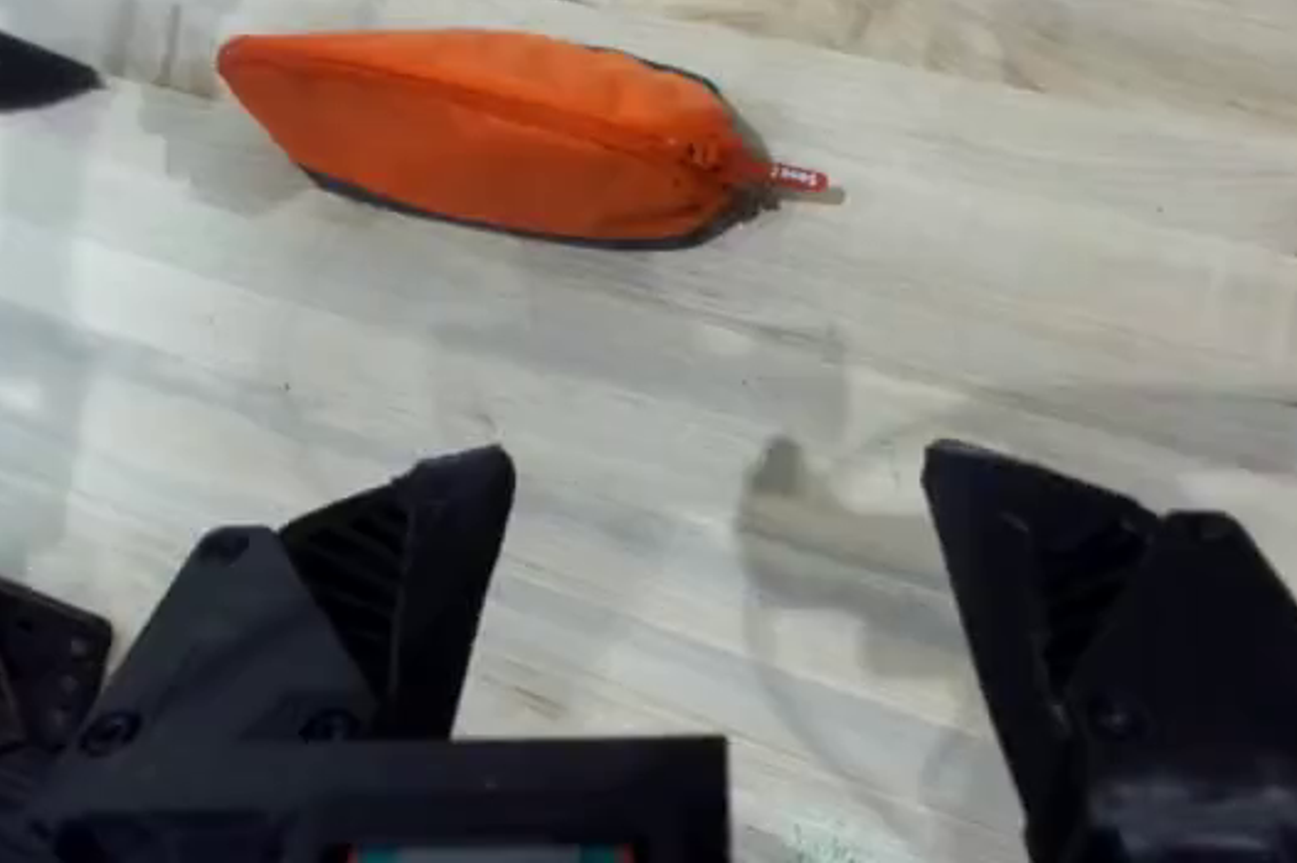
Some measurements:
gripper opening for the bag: 0.086 metres
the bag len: 0.244 metres
